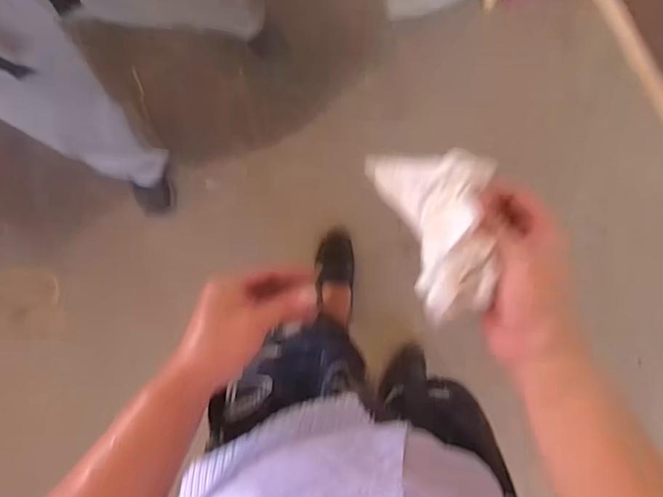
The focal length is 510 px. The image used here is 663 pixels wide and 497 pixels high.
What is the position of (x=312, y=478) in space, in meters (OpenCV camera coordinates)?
(-0.012, 0.155, 0.345)

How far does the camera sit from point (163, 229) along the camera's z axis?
1.447 meters

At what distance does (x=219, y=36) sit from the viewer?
1.322 m

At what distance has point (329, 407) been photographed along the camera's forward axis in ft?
1.848

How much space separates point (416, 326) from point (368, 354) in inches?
5.95

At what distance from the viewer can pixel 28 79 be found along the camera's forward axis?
0.768m

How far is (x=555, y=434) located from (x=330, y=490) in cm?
15.6

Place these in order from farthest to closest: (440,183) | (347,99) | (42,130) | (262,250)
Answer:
(262,250), (347,99), (42,130), (440,183)

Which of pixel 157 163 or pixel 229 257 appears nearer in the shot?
pixel 157 163

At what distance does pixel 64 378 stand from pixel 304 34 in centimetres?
122.7

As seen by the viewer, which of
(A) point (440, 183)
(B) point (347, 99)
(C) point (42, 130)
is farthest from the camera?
(B) point (347, 99)

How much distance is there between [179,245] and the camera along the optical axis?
4.800 ft

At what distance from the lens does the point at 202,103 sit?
135.7cm

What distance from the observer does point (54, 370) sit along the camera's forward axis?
1554mm

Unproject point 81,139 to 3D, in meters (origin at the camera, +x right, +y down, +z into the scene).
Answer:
(-0.478, -0.208, 0.982)

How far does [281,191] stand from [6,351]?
939mm

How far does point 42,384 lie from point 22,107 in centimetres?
107.8

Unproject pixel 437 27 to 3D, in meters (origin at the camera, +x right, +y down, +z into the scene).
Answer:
(0.249, -0.521, 1.211)

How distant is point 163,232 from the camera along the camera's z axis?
144.9 centimetres

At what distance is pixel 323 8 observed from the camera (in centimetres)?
133.9

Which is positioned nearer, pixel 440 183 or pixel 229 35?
pixel 440 183

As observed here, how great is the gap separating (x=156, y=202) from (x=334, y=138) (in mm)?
515
